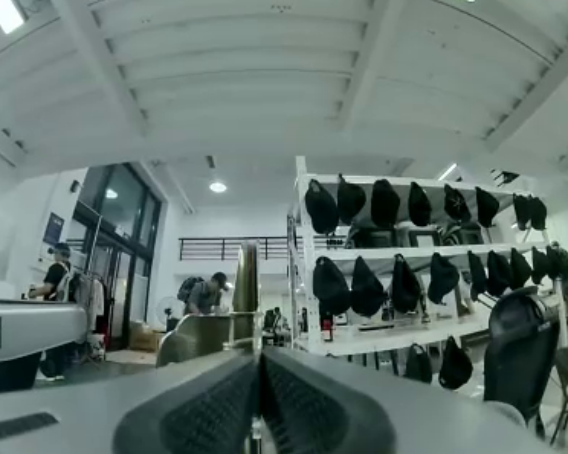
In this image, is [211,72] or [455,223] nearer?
[455,223]

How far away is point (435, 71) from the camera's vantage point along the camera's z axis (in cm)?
161.2

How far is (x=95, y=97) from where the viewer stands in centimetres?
154.0

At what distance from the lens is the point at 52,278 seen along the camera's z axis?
1.88 metres

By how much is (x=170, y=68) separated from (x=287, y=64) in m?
0.94

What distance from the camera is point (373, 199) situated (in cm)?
117.6

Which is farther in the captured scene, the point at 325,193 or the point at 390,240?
the point at 390,240

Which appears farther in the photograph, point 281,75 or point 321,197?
point 281,75

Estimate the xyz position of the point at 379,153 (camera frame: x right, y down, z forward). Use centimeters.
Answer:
(99.6, -75.6, 227.8)

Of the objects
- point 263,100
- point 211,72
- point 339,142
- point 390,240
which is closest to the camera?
point 390,240

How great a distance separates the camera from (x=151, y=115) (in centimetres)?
188.5

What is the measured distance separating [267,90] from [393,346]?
6.672 ft

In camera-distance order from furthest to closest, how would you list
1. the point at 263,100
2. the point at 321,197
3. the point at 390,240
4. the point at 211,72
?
1. the point at 263,100
2. the point at 211,72
3. the point at 390,240
4. the point at 321,197

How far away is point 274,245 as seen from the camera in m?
6.76

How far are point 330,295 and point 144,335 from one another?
18.182 ft

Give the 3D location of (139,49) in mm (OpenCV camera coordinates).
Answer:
(-1055, -1360, 1292)

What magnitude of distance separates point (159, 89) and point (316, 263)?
1.92 meters

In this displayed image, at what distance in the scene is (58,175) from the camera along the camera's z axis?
2.55m

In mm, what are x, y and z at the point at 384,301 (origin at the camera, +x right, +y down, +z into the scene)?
(443, 325, 958)

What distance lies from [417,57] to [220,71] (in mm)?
1604

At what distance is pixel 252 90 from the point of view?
182.3 cm

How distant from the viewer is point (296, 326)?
148.5cm

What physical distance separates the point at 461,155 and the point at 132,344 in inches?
277.34
